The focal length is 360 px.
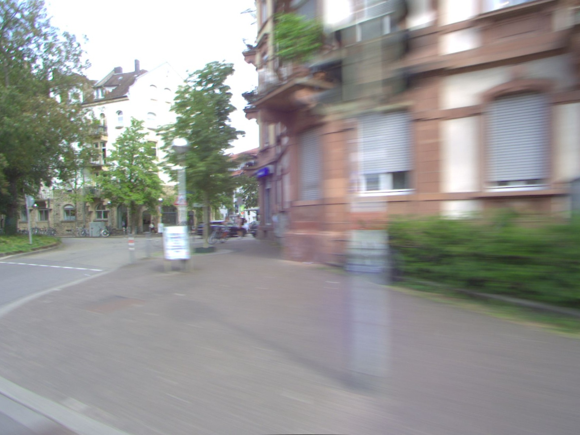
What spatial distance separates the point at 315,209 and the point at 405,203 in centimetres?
257

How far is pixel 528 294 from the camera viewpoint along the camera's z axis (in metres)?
4.83

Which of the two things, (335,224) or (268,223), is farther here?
(268,223)

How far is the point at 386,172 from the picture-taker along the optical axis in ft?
29.3

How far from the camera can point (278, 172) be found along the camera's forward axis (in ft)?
67.7

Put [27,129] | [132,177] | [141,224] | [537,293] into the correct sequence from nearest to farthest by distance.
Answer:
[537,293], [27,129], [132,177], [141,224]

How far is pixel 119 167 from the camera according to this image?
37567mm

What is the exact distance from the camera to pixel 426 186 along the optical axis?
828cm

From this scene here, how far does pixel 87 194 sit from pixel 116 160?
556cm

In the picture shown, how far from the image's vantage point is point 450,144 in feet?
26.8

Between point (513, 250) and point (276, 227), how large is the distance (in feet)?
44.1

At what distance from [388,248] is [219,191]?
9.42m

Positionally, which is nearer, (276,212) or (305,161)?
(305,161)

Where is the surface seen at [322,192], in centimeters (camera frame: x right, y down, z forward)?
(90, -65, 976)

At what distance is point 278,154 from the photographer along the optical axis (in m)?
20.5

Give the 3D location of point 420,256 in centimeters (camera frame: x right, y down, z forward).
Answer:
(247, 70, 661)

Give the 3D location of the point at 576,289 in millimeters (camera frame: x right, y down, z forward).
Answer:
(3528, 856, 4222)

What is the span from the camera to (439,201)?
26.6 feet

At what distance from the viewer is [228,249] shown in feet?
52.1

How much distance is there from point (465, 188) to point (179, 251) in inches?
292

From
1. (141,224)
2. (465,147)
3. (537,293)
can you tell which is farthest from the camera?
(141,224)

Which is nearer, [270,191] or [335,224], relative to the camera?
[335,224]

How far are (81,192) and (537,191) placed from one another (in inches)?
1968
